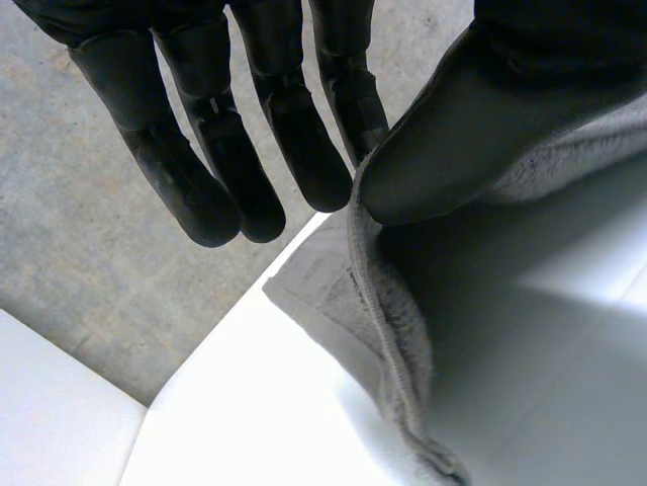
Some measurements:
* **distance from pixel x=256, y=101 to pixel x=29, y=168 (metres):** 0.335
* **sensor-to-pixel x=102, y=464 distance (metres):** 0.453
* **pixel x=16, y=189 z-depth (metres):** 0.551
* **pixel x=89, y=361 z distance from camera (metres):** 0.597
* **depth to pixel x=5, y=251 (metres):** 0.556
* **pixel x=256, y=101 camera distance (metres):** 0.616
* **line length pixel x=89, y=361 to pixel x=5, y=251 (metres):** 0.197
